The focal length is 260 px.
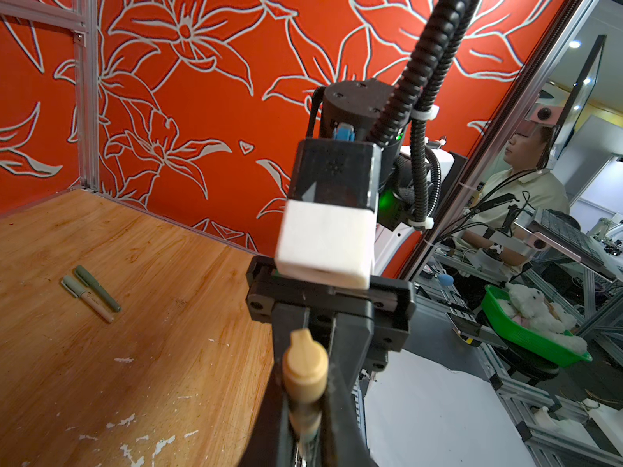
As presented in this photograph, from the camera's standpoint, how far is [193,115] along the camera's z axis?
2.232 feet

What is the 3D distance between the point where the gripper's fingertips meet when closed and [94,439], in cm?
40.8

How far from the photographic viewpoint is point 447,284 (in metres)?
1.03

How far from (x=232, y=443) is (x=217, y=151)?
2.046 ft

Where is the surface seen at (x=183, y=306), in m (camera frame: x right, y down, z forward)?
(-0.261, 0.140, 0.526)

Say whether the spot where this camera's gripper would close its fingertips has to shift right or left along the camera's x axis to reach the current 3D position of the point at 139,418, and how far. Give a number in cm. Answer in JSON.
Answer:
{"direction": "left", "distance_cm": 23.7}

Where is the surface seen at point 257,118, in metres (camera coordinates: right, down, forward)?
(-0.142, -0.283, 0.674)

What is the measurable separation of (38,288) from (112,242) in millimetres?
160

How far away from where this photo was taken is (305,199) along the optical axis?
0.325 ft

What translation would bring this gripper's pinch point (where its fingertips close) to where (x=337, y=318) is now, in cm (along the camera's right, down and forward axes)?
(2.0, 0.0, 6.4)

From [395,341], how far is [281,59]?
0.64 m

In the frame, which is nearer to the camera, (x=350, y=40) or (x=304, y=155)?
(x=304, y=155)

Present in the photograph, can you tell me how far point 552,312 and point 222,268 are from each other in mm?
1375

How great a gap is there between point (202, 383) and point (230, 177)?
0.51 meters

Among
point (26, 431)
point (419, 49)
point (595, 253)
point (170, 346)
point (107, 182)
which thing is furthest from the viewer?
point (107, 182)

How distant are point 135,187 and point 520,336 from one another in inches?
58.37

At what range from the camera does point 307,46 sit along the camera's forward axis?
0.59m

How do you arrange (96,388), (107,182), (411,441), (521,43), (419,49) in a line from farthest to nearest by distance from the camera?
(107,182) > (521,43) > (411,441) > (96,388) > (419,49)

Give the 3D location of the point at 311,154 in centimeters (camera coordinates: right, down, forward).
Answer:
(0.0, -2.9, 10.3)

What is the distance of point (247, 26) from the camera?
583mm

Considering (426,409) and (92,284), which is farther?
(426,409)

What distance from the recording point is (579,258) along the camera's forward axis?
0.50 metres

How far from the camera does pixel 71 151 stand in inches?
26.61

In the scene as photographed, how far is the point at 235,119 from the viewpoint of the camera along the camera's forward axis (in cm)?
67.8

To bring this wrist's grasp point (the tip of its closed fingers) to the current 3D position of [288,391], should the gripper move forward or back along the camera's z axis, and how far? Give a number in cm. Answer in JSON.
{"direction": "back", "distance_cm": 2.4}

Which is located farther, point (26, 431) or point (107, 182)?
point (107, 182)

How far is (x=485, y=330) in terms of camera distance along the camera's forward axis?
2.631 ft
